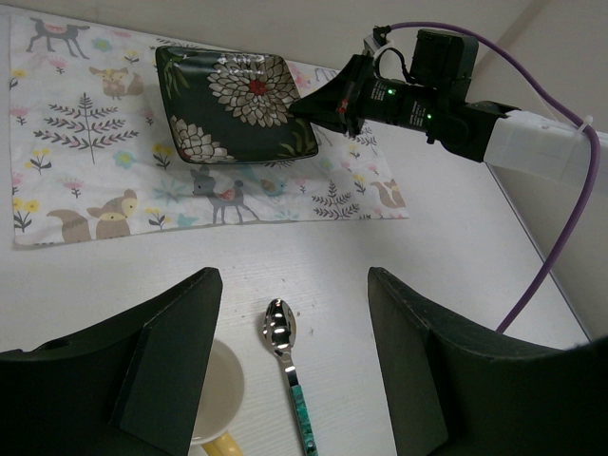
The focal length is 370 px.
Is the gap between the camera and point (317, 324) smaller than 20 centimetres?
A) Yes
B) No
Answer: B)
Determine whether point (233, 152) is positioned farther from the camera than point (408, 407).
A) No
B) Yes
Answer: B)
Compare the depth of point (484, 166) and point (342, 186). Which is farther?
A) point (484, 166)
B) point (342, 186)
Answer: A)
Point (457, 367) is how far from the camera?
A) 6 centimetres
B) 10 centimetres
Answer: A)
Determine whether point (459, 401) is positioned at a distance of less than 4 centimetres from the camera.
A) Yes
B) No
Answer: B)
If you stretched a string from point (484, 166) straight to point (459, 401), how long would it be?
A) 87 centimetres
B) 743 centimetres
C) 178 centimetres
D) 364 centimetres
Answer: A)
